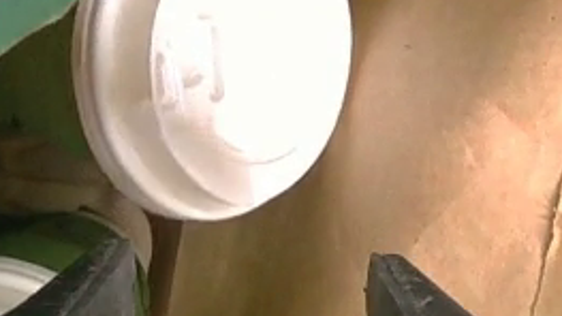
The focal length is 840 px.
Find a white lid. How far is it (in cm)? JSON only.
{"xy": [212, 35], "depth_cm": 19.4}
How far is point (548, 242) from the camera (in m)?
0.19
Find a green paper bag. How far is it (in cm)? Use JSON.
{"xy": [537, 3], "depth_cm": 18.9}
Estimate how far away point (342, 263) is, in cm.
23.6
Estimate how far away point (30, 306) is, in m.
0.11
